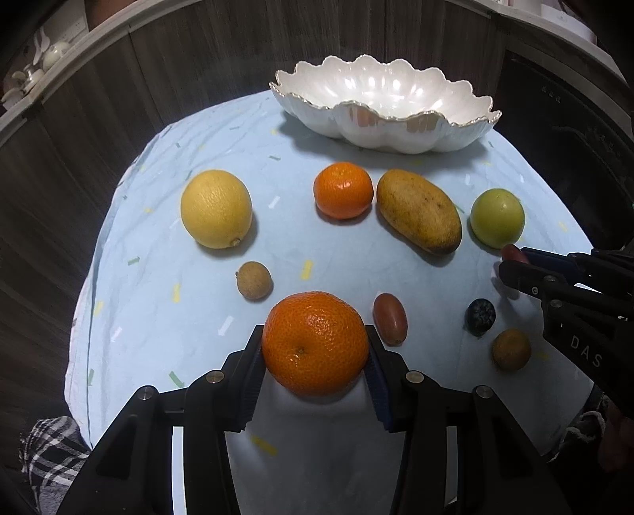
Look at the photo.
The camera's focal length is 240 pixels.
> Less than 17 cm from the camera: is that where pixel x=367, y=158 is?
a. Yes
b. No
b.
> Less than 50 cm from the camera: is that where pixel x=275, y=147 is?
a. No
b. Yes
b.
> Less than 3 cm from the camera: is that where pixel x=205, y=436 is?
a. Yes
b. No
b.
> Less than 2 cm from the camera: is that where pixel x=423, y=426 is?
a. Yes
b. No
b.
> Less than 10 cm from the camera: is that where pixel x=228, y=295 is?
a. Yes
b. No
b.
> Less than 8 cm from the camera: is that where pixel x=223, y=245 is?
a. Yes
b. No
b.
